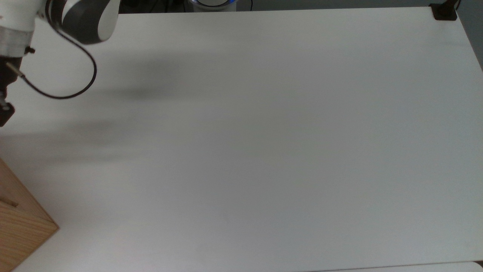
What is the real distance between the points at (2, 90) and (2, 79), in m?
0.020
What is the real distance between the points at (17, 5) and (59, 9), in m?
0.067
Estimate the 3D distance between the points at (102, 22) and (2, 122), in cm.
24.8
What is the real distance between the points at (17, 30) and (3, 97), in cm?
12.3
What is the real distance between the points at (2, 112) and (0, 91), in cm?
3.8
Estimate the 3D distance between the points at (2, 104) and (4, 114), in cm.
1.6
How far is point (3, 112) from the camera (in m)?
0.561
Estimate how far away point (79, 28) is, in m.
0.573
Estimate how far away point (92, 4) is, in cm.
56.0
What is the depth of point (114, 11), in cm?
60.0
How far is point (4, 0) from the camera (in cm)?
49.5
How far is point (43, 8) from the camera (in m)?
0.572
